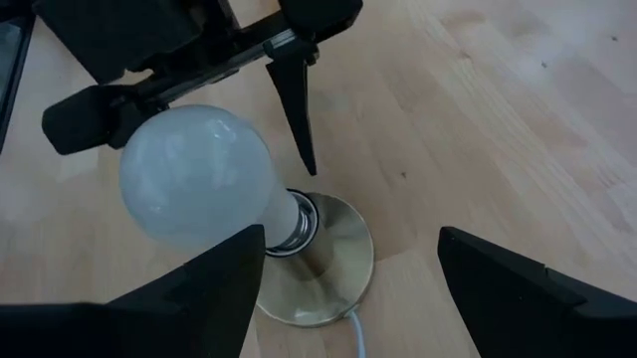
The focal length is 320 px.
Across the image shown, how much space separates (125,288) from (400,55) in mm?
326

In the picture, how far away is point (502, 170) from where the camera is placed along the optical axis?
25.1 centimetres

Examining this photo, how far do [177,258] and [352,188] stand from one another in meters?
0.153

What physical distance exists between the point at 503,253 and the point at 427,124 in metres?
0.216

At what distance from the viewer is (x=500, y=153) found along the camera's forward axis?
0.848ft

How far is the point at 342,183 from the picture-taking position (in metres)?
0.269

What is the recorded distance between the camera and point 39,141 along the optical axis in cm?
35.3

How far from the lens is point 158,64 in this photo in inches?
6.75

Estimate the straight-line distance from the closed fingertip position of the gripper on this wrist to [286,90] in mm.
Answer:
107

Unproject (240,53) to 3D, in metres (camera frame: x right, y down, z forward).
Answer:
(-0.046, -0.072, 0.182)

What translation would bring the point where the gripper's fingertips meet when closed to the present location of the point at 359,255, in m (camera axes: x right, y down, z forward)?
(0.017, 0.035, 0.123)

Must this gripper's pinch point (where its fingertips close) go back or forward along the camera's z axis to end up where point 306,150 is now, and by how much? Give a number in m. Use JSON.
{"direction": "forward", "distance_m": 0.093}

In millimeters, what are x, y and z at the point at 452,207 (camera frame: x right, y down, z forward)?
(99, 20, 244)

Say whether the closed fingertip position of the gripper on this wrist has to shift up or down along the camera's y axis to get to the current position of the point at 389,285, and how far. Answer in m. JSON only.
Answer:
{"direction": "down", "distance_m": 0.055}

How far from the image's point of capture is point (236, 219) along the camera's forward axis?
115 millimetres

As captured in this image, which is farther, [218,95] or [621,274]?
[218,95]

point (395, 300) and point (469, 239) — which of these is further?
point (395, 300)

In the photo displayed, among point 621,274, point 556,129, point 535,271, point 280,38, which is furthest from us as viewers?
point 556,129

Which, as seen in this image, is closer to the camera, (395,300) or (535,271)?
(535,271)

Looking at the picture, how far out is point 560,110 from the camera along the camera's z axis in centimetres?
26.8

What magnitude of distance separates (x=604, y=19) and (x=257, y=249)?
399 mm

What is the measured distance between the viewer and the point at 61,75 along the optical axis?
1.329ft

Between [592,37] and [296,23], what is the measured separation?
12.00 inches

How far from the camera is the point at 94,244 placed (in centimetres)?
27.9

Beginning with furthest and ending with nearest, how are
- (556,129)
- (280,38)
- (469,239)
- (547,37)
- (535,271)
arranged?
(547,37), (556,129), (280,38), (469,239), (535,271)

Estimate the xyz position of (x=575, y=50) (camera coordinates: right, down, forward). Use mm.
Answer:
(234, -121, 296)

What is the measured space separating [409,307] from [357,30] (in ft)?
0.946
